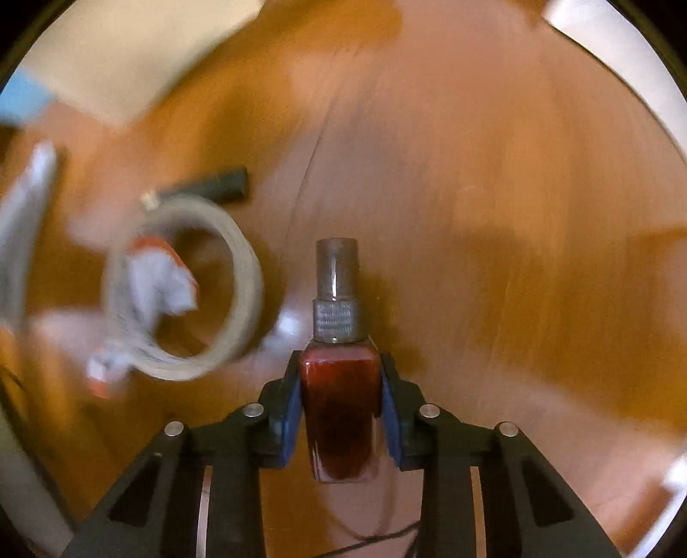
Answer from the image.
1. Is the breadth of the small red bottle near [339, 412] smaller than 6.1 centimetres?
Yes.
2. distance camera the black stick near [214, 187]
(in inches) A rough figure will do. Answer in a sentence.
Looking through the camera, the black stick near [214, 187] is about 5 inches away.
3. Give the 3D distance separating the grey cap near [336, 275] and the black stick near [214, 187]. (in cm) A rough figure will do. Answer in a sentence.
A string stretched from the grey cap near [336, 275] to the black stick near [214, 187] would measure 9 centimetres.
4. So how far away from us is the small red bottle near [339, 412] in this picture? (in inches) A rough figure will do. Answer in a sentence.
The small red bottle near [339, 412] has a depth from the camera of 4 inches.
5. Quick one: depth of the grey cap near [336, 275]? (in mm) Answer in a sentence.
From where the picture was taken, the grey cap near [336, 275] is about 103 millimetres away.
